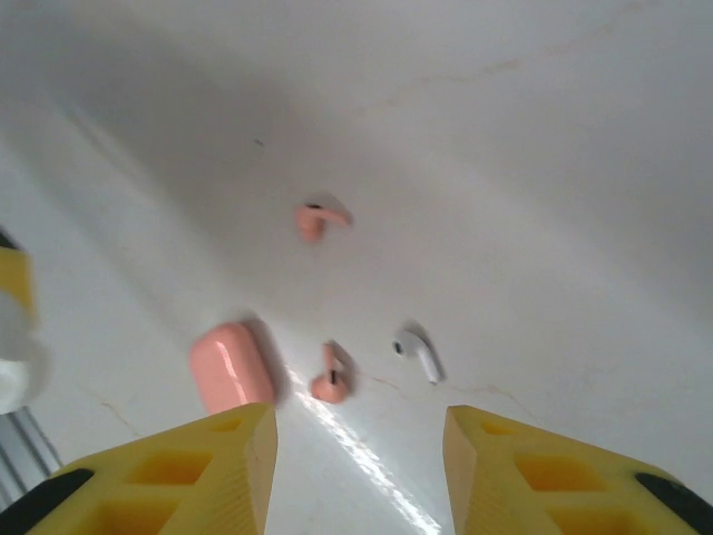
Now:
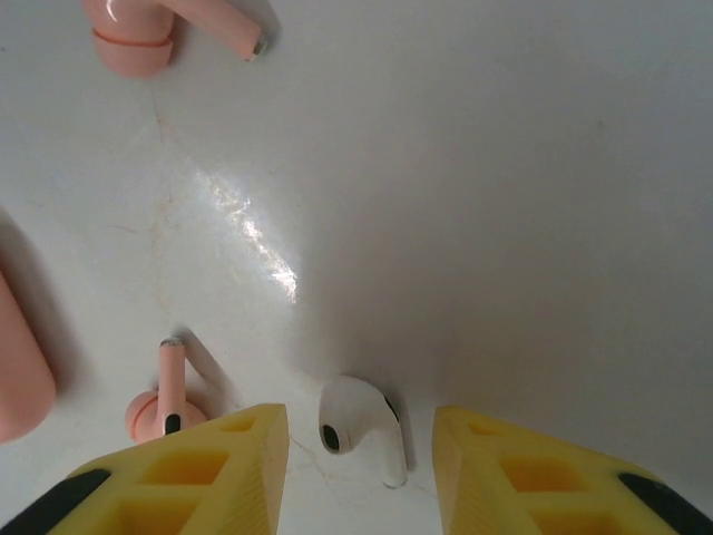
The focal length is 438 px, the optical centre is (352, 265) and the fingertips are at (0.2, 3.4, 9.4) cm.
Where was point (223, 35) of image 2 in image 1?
[337, 220]
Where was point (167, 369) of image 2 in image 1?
[325, 356]
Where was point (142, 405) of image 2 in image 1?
[315, 380]
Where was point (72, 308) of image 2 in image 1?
[282, 349]
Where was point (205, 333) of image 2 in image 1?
[343, 341]
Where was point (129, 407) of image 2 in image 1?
[310, 383]
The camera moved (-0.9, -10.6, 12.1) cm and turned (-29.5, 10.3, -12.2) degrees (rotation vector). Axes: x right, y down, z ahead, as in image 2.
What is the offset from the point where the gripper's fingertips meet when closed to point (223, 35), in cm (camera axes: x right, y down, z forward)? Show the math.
In image 1: (337, 220)
Lens distortion: small
With the camera's turn undone = (337, 220) rotated by (29.5, -10.3, 12.2) degrees = (284, -62)
Shift in y = -62 - 35 = -97 px
Pixels from centre = -62 - 265 = -327 px
Depth = (focal length * move down - pixels from centre * move ahead) / shift = (438 * (-10.6) - (-327) * 12.1) / (-97) = (-4642.8 - (-3956.7)) / (-97) = -686.1 / (-97) = 7.1 cm
Right of the camera = (x - centre x) * depth / focal length = (223 - 352) * 7.1 / 438 = -2.1 cm
Down from the camera = (y - centre y) * depth / focal length = (35 - 265) * 7.1 / 438 = -3.7 cm
From the fingertips = (right, down, depth) - fingertips = (-2.1, -3.7, 7.1) - (0.2, 3.4, 9.4) = (-2.3, -7.1, -2.3) cm
Between the fingers? no
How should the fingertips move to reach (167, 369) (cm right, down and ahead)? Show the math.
In image 1: (325, 356)
Lens distortion: small
With the camera's turn undone = (325, 356) rotated by (29.5, -10.3, 12.2) degrees = (246, 107)
Shift in y = 107 - 369 = -262 px
Pixels from centre = 107 - 265 = -158 px
Depth = (focal length * move down - pixels from centre * move ahead) / shift = (438 * (-10.6) - (-158) * 12.1) / (-262) = (-4642.8 - (-1911.8)) / (-262) = -2731 / (-262) = 10.4 cm
Right of the camera = (x - centre x) * depth / focal length = (167 - 352) * 10.4 / 438 = -4.4 cm
Down from the camera = (y - centre y) * depth / focal length = (369 - 265) * 10.4 / 438 = 2.5 cm
From the fingertips = (right, down, depth) - fingertips = (-4.4, 2.5, 10.4) - (0.2, 3.4, 9.4) = (-4.6, -0.9, 1.0) cm
Between the fingers? maybe
